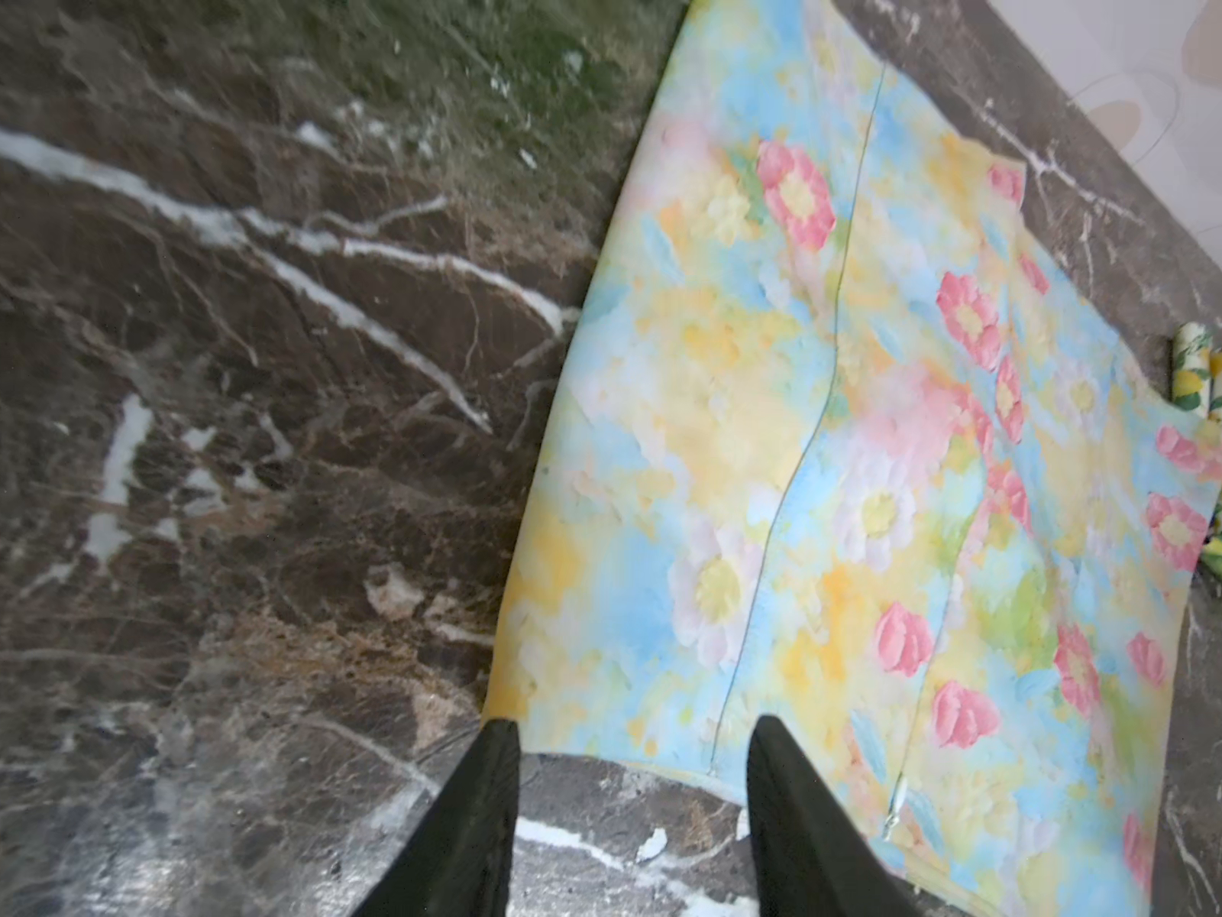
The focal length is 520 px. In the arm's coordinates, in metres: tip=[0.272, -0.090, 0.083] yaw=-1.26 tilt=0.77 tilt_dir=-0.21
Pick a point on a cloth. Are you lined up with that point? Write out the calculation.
Cloth: pixel (868, 523)
Spot straight below the gripper: (533, 687)
Error right in the picture ≈ 0.155 m
Error up in the picture ≈ 0.048 m
Picture right, in the arm's axes = (cos(yaw), sin(yaw)) = (cos(-1.26), sin(-1.26)) = (0.306, -0.952)
Picture up, in the arm's axes = (-sin(yaw), cos(yaw)) = (0.952, 0.306)
Move = error right · picture right + error up · picture up = 0.155 · (0.306, -0.952) + 0.048 · (0.952, 0.306) = (0.093, -0.133) m
Goal = tip + move = (0.272, -0.090) + (0.093, -0.133) = (0.365, -0.223) m
Length of the move = √(0.093² + (-0.133)²) = 0.162 m
Lined up (within 0.02 m)? 0.162 ≥ 0.02, so no
